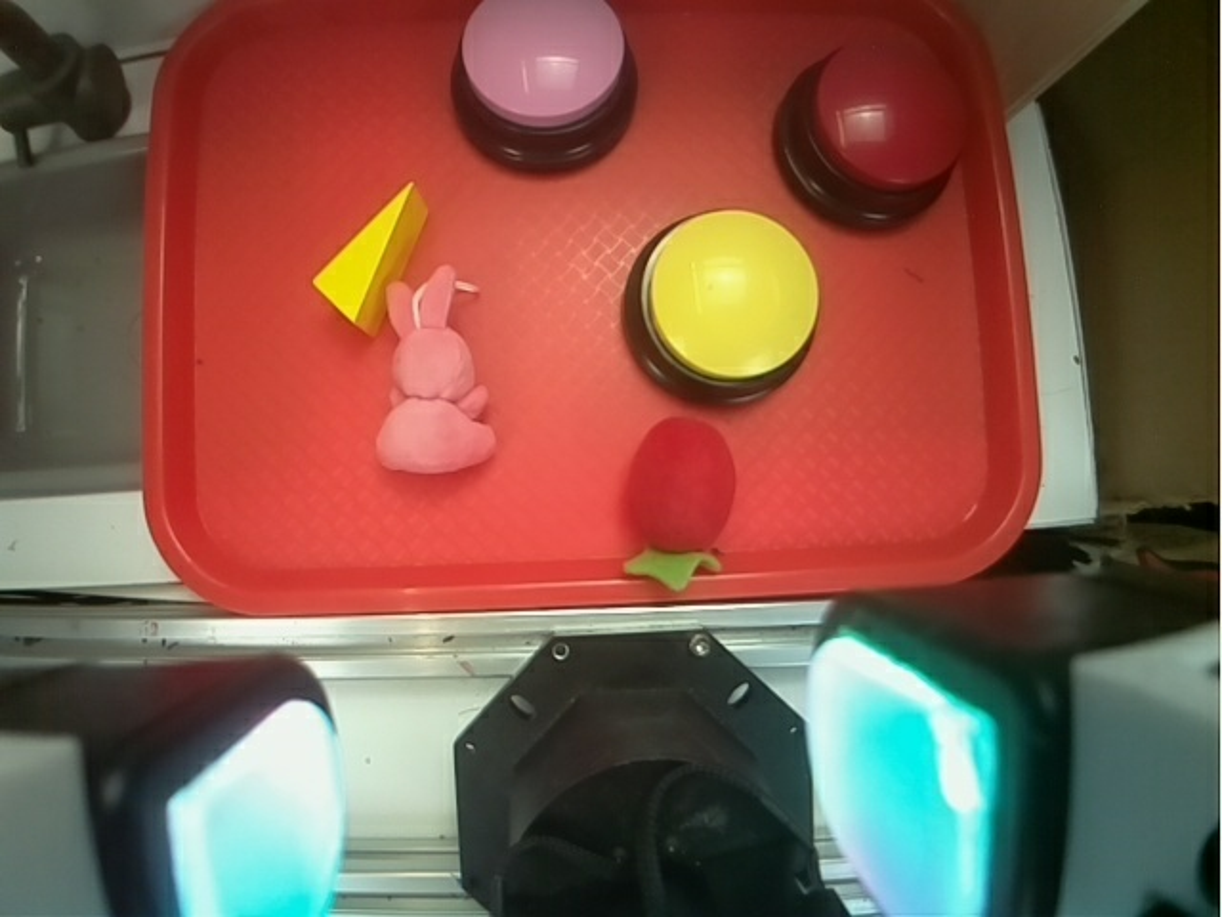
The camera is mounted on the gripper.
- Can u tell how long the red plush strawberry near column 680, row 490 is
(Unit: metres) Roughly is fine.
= 0.07
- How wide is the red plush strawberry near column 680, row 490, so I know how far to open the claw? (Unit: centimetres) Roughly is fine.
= 4
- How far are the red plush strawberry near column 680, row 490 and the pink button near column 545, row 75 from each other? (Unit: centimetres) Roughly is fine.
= 18
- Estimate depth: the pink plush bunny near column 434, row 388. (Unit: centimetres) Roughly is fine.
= 26
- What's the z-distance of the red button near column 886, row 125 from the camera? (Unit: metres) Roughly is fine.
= 0.26
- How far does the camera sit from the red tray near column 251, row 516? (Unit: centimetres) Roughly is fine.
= 28
